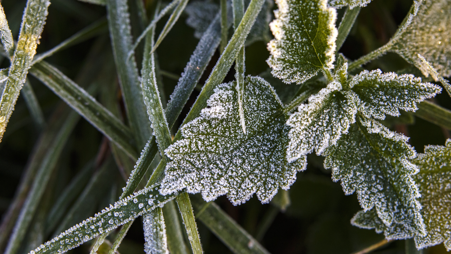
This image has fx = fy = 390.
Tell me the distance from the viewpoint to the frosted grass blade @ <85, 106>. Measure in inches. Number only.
4.5
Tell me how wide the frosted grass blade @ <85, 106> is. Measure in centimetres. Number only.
0.6
